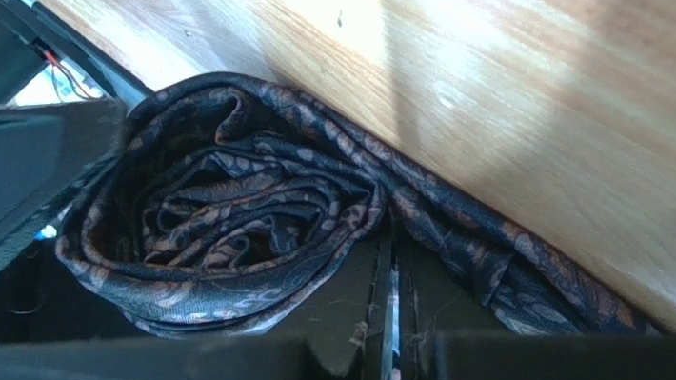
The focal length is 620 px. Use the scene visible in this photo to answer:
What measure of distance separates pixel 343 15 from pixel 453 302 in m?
0.046

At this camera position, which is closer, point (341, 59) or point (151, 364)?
point (151, 364)

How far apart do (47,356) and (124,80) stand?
39.1cm

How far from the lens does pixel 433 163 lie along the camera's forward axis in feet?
0.354

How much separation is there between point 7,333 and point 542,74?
19.3 cm

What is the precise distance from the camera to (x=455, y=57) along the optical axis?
71 millimetres

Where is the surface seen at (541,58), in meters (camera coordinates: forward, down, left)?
(0.059, -0.013, -0.020)

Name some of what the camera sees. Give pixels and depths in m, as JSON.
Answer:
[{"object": "roll", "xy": [212, 209], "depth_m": 0.136}]

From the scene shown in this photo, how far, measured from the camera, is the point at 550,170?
0.256 feet

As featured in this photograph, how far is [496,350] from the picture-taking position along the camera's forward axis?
0.110ft

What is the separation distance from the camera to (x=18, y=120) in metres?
0.129

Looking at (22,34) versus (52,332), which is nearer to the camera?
(52,332)

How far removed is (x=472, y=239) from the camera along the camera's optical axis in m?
0.110

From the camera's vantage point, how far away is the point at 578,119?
63 millimetres

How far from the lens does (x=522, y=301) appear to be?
10.4cm

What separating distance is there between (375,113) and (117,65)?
0.317 metres

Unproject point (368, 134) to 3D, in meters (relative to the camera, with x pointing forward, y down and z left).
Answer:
(0.122, -0.011, -0.007)

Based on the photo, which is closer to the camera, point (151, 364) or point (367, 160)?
point (151, 364)
